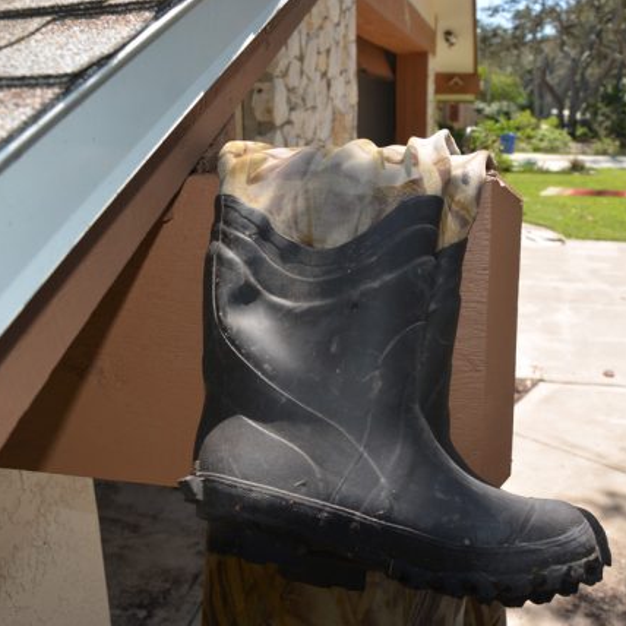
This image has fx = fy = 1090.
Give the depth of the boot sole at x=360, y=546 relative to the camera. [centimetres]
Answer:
76.2 cm
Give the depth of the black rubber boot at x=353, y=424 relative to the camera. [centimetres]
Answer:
78.7 cm
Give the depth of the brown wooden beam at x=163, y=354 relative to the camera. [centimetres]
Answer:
98.5 cm
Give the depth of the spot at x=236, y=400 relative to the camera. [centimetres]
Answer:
81.6 cm
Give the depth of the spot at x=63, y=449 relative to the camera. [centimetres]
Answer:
103.6 cm
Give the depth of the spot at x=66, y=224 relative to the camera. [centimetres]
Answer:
69.5 cm
